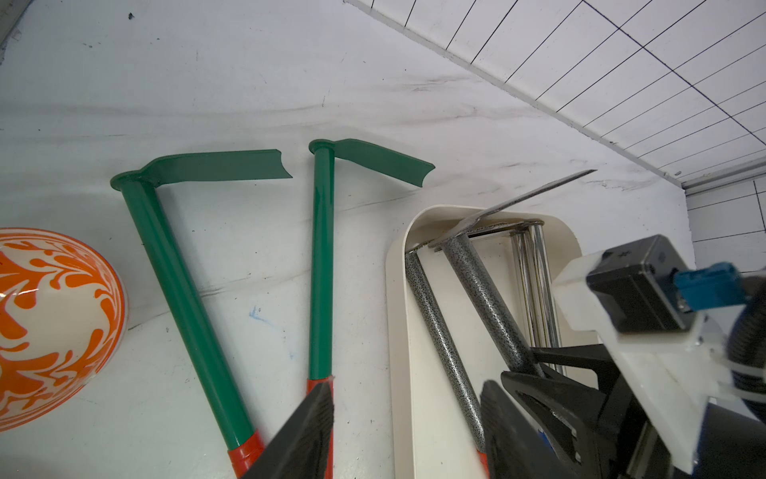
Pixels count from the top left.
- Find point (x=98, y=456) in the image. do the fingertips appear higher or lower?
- In the image, the fingertips appear higher than point (x=98, y=456).
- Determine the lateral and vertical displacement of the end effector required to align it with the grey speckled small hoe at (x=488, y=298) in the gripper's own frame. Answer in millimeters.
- Shift 71 mm right and 42 mm down.
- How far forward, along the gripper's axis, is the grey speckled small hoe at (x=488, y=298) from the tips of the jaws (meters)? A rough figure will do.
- I'd say 0.10 m.
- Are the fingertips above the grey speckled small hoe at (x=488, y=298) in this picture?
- No.
